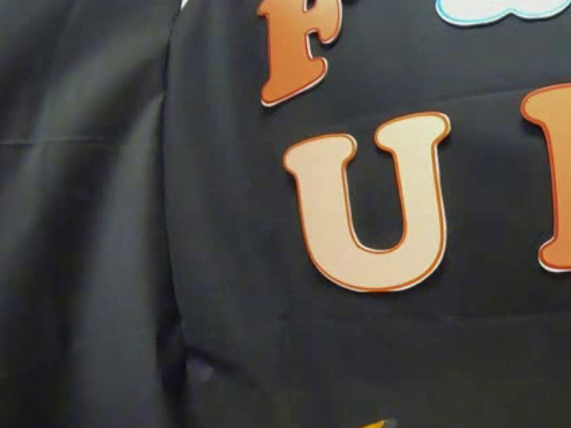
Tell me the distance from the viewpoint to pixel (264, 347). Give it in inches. Roughly 32.4 inches
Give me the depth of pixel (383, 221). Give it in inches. Roughly 27.7 inches
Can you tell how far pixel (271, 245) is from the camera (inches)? Roughly 33.1 inches
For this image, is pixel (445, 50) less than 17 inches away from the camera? No
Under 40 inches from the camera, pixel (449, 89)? Yes
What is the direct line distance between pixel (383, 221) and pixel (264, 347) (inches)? Roughly 14.6 inches
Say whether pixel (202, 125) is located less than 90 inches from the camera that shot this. Yes
